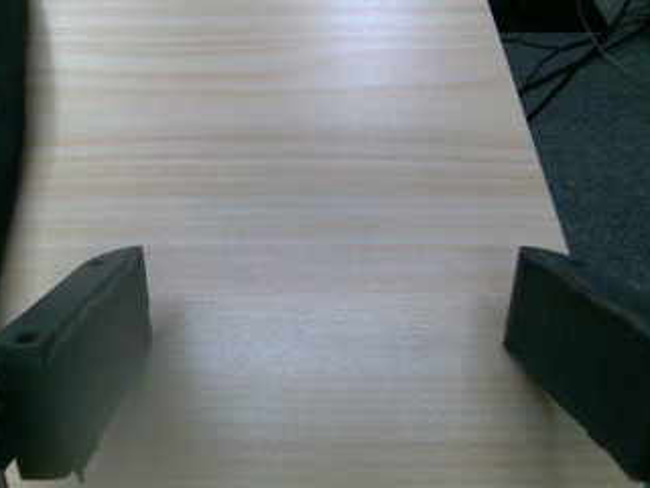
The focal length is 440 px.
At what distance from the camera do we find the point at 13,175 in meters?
0.116

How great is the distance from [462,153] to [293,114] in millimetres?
51

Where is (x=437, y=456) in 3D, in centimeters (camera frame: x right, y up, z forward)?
(2.3, -4.4, 9.3)

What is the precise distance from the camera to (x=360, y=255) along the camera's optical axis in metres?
0.113

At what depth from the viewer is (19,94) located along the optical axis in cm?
12.9

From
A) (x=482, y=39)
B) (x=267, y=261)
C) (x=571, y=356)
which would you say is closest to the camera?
(x=571, y=356)

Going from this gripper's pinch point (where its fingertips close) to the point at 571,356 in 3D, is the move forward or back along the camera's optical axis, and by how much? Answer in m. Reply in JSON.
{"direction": "back", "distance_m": 0.036}

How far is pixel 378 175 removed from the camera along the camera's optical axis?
125 mm

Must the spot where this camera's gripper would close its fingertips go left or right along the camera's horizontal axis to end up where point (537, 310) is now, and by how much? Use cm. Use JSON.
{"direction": "right", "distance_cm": 3.9}

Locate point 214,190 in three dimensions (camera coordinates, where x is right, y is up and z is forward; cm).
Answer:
(-3.1, 1.5, 11.9)

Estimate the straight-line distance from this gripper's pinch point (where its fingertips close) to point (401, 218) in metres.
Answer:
0.025

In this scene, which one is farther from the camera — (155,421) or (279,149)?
(279,149)

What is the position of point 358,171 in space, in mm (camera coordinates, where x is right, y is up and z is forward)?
(9, 20, 126)

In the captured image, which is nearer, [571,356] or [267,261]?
[571,356]

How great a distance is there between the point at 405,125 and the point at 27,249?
11.0 cm

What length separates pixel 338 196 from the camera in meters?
0.121

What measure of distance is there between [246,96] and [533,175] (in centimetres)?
8.8

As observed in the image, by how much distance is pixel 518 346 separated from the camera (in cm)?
9.7

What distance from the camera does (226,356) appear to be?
0.098m

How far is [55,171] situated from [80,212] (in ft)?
0.055

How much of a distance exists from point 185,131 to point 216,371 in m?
0.072

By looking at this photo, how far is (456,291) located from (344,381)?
0.116 feet

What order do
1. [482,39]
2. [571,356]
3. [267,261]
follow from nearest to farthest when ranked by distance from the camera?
[571,356] < [267,261] < [482,39]

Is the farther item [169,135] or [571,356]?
[169,135]

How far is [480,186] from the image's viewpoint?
126 mm

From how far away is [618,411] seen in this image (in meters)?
0.068

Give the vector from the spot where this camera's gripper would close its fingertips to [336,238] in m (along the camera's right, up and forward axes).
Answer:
(0.003, 0.008, 0.002)
